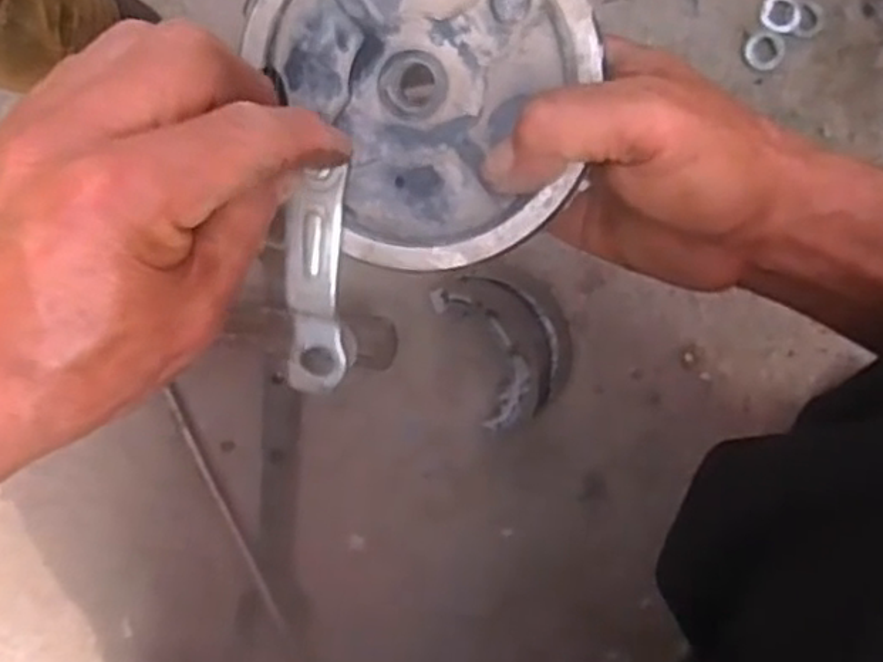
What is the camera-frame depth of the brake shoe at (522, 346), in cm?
55.1
